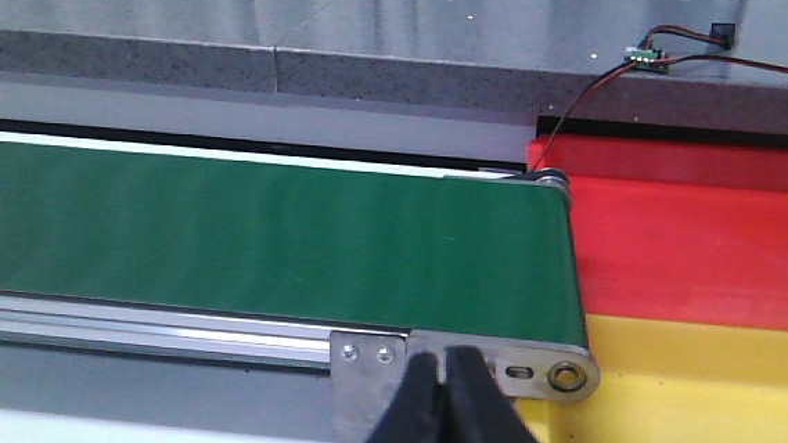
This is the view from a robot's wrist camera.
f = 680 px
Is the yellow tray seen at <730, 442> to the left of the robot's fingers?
No

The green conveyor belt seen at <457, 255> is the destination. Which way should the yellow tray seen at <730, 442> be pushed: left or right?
Left

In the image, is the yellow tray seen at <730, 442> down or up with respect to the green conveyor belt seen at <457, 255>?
Down

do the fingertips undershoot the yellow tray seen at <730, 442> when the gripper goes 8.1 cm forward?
Yes

